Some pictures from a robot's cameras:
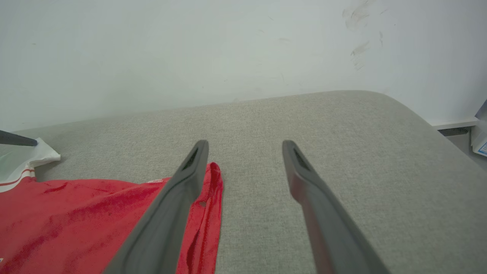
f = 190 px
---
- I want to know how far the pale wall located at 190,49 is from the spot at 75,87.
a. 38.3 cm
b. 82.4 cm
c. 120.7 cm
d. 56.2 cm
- a
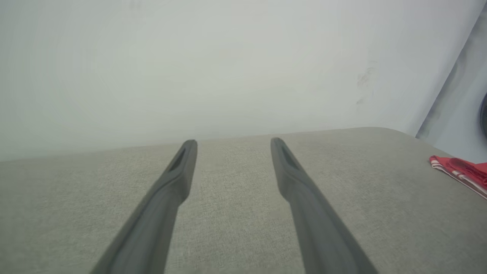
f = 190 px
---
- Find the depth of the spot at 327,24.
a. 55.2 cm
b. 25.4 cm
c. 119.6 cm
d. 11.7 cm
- a
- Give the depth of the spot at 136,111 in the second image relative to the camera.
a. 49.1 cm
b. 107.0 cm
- a
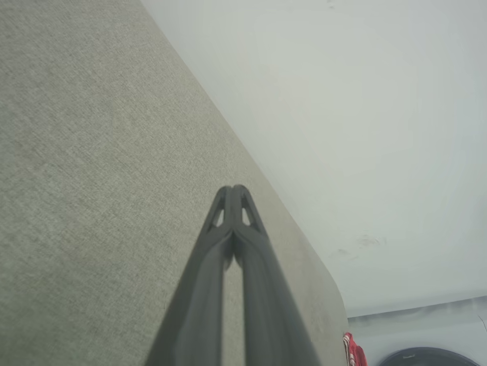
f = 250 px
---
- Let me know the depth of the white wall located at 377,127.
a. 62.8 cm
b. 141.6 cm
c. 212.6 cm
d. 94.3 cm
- a
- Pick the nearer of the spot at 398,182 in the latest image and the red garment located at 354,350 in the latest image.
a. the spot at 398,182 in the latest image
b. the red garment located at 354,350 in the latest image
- b
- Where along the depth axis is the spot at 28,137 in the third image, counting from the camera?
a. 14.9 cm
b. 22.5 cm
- a
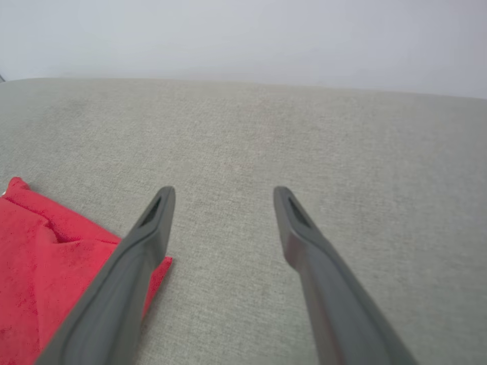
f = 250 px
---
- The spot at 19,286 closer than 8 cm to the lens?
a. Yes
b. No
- b
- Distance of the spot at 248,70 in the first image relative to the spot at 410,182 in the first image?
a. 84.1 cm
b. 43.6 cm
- b
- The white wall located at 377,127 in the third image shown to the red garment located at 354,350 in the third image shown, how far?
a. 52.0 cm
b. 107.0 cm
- a
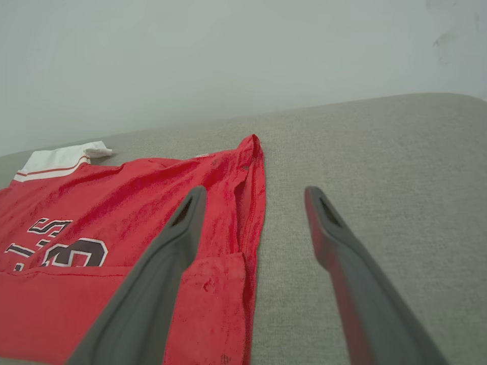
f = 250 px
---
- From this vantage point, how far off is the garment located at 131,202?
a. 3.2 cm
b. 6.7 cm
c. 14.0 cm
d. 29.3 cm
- d
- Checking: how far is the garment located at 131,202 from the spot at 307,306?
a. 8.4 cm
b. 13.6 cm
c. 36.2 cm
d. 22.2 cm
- d
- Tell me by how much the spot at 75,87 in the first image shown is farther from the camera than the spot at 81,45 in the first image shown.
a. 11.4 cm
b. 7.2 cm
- b
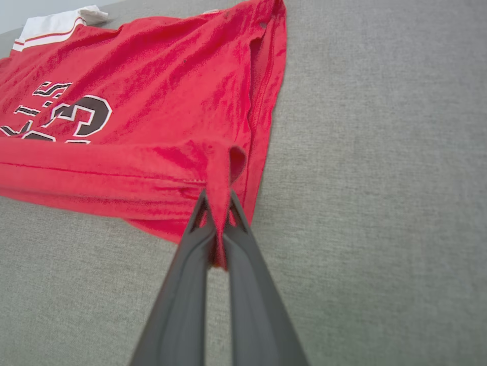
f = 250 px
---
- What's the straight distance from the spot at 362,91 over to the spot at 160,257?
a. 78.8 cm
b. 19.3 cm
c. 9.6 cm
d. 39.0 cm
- b
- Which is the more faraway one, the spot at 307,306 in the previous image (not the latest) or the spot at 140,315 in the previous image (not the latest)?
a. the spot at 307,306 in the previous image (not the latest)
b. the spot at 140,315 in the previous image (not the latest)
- a
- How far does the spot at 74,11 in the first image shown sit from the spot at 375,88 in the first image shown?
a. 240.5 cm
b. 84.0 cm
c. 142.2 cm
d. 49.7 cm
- b
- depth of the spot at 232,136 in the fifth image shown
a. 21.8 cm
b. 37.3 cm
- b
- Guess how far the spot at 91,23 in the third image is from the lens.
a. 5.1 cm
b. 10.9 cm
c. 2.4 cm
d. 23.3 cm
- d
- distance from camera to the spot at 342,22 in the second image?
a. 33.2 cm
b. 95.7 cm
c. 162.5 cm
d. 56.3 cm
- d
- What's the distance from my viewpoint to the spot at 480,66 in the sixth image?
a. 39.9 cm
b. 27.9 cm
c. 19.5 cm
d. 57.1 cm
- c
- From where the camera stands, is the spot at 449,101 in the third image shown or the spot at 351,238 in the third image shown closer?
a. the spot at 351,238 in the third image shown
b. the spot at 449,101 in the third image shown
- b
